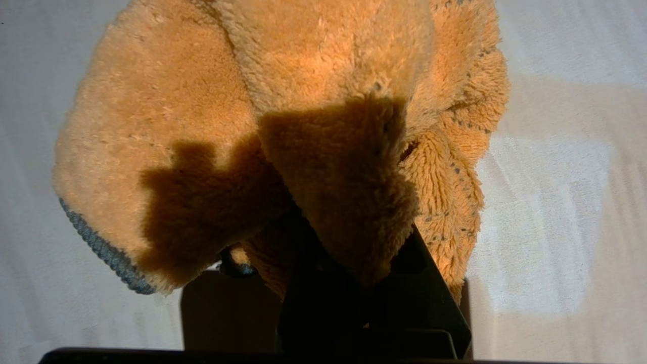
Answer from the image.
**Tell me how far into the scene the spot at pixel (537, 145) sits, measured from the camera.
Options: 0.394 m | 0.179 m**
0.179 m

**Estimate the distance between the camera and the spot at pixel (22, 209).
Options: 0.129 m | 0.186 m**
0.186 m

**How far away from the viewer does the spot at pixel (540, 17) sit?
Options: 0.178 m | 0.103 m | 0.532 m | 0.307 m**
0.178 m

